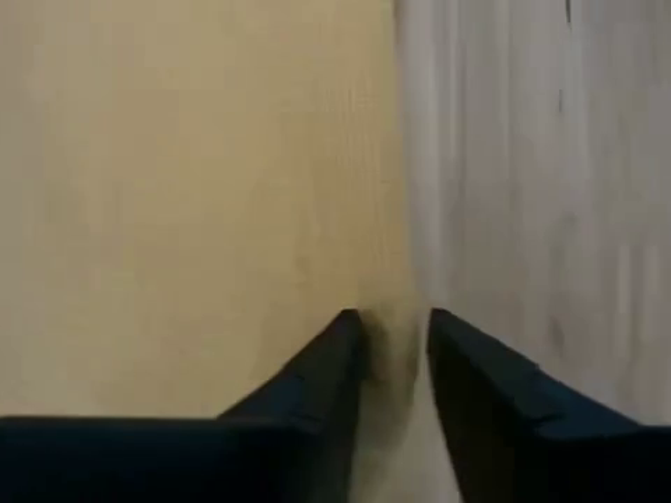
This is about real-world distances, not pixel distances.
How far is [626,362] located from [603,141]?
0.064 m

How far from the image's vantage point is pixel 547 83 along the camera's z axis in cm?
13.5

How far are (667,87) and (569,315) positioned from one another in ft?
0.240

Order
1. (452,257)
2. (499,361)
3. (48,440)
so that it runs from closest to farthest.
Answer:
(48,440) < (499,361) < (452,257)

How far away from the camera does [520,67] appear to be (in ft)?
0.445

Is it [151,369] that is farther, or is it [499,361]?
[151,369]

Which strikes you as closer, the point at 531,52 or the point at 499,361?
the point at 499,361

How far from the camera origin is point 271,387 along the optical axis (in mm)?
68

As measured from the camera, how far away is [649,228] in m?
0.129

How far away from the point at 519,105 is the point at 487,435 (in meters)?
0.104

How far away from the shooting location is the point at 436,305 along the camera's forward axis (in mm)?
132

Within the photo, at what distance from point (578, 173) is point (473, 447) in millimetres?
95

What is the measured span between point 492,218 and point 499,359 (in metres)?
0.068

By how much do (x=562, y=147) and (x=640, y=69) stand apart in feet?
0.105

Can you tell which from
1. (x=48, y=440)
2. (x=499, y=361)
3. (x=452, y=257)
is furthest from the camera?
(x=452, y=257)

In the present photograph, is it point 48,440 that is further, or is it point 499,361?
point 499,361

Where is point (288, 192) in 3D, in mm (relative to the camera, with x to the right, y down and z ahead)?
(-14, -18, 138)

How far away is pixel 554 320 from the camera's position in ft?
0.421

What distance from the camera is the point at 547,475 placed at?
0.051 m

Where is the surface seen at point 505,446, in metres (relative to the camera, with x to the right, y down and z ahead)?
(0.024, 0.027, 0.062)

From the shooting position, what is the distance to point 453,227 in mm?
135

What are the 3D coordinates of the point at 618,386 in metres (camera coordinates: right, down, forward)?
(0.079, 0.038, 0.125)

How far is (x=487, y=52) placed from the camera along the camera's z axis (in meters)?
0.136
